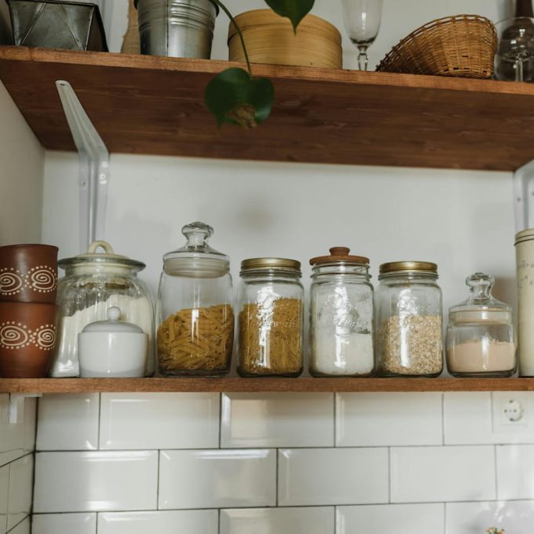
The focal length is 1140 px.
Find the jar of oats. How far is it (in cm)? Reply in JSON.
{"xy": [408, 320], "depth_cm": 168.8}
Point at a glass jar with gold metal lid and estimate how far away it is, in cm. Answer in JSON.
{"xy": [270, 318], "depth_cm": 165.0}
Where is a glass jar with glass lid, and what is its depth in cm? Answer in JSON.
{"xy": [195, 307], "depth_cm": 165.9}
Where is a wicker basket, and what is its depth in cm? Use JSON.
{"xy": [447, 48], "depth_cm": 166.7}
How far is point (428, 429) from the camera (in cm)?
192.6
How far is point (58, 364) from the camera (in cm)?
161.3
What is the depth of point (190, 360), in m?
1.62
